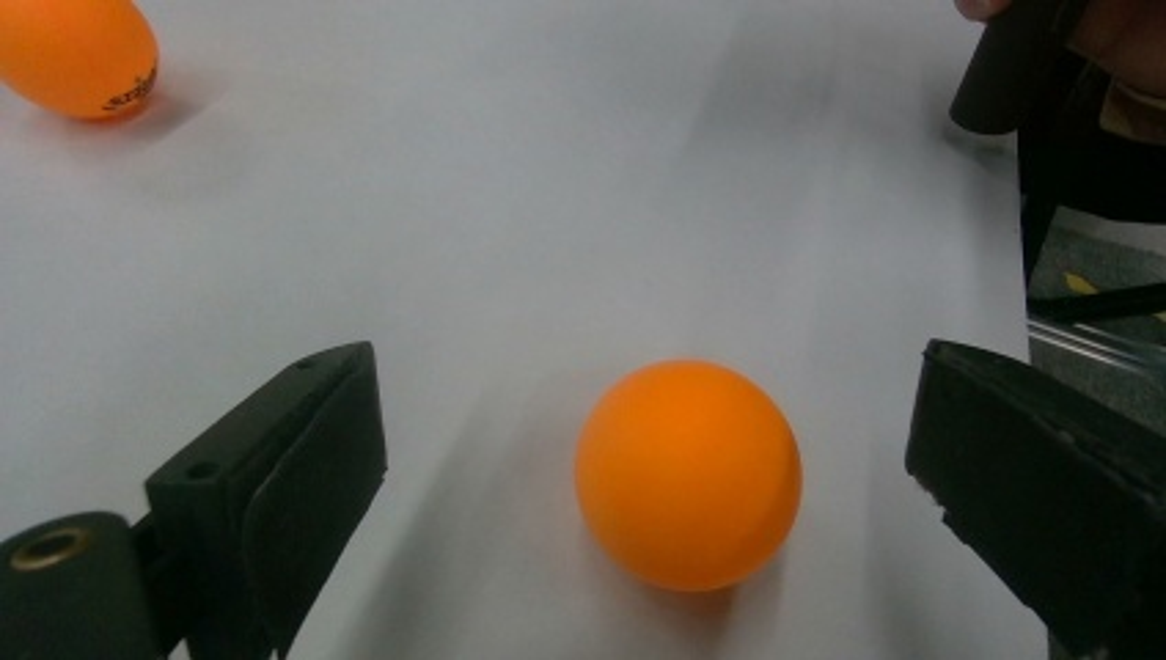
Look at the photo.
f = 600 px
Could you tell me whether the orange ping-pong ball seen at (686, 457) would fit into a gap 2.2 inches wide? yes
